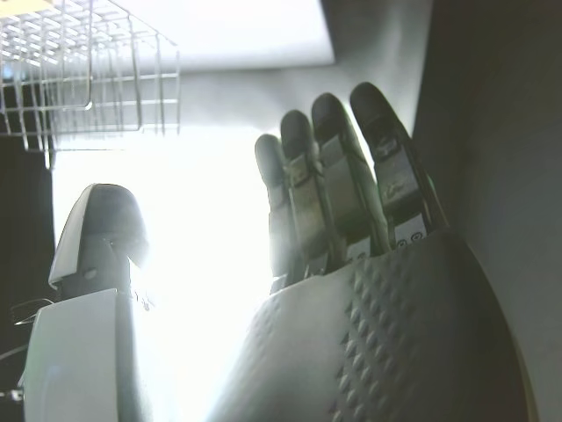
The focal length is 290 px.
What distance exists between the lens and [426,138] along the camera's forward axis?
39.3cm

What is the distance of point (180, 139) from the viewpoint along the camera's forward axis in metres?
0.455

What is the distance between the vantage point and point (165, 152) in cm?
46.1
